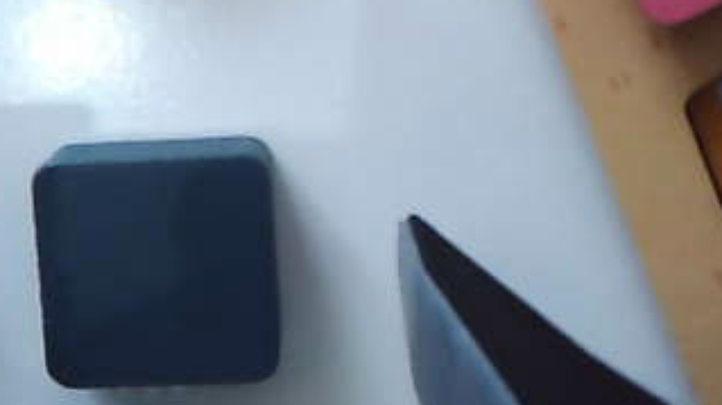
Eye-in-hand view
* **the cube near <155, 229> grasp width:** 3.2 centimetres
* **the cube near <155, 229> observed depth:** 13.9 centimetres
